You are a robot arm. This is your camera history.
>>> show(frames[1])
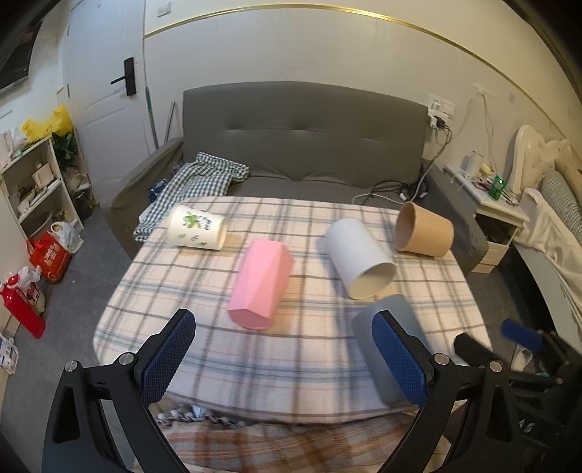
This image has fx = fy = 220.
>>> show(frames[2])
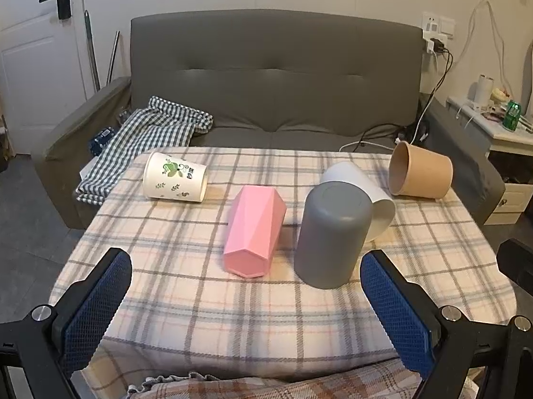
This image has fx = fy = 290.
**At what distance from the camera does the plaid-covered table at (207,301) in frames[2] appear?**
I'd estimate 28.4 centimetres.

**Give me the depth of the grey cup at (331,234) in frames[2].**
Maybe 25.5 centimetres.

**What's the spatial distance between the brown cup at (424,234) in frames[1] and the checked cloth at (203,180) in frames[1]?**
Just about 79.0 centimetres.

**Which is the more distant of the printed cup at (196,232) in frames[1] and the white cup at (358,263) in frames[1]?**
It's the printed cup.

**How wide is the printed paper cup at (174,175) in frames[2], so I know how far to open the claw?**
About 6.0 centimetres across.

